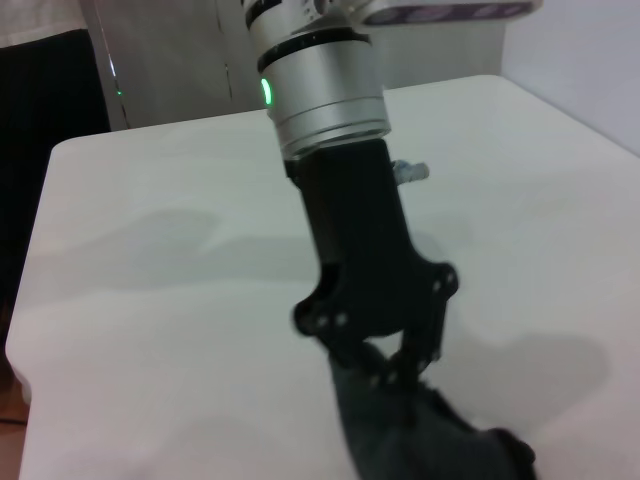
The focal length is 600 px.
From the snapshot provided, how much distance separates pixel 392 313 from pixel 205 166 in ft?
1.33

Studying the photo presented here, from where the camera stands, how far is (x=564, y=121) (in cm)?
69.8

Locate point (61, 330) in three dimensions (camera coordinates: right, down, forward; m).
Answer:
(-0.190, 0.064, 0.439)

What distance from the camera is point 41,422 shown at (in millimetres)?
371

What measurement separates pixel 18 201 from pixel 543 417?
1137mm

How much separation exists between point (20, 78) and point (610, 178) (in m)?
1.13

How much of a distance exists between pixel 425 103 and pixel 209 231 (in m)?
0.35

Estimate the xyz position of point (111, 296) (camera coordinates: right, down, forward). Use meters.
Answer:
(-0.165, 0.042, 0.468)

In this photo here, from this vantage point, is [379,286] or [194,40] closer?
[379,286]

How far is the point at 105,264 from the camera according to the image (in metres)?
0.50

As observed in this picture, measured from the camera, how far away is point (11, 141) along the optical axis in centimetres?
119.5

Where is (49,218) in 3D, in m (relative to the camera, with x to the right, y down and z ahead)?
(-0.257, -0.021, 0.567)

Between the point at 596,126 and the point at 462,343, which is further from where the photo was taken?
the point at 596,126

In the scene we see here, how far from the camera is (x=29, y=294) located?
0.47 m

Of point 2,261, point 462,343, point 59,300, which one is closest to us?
point 462,343

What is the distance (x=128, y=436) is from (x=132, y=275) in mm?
161

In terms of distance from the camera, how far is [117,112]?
1794 millimetres

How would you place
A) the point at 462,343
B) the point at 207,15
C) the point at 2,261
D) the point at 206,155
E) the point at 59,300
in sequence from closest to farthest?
the point at 462,343 < the point at 59,300 < the point at 206,155 < the point at 2,261 < the point at 207,15

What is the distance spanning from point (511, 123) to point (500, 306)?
12.92 inches

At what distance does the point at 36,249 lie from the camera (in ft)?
1.73

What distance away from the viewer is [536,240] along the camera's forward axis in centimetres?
50.6

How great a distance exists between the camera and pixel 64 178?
0.63 m

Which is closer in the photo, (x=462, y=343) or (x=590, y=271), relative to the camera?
(x=462, y=343)
